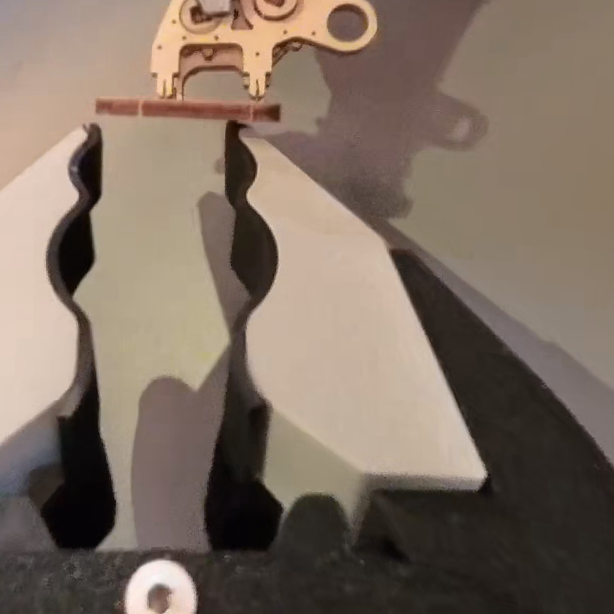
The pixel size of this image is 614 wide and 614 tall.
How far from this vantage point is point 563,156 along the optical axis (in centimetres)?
14.8

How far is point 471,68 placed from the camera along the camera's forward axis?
157 millimetres

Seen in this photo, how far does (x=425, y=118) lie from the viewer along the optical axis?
15.7cm

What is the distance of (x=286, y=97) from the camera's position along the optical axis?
0.169 metres

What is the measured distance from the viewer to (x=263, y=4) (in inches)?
4.41

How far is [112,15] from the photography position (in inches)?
7.68

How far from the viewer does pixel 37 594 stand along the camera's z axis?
0.170 ft

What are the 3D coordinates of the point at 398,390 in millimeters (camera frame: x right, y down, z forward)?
(10, 9, 80)

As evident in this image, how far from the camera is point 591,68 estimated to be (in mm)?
149

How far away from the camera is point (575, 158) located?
14.7 centimetres
